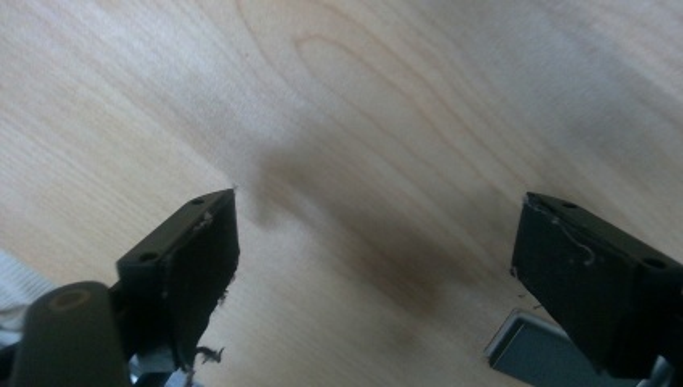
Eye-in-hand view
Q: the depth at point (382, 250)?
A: 11.4 centimetres
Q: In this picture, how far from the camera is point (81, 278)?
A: 12.8 centimetres
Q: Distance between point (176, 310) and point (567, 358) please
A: 11.1 centimetres
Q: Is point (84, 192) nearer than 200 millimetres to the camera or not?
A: yep
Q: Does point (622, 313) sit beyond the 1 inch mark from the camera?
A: yep
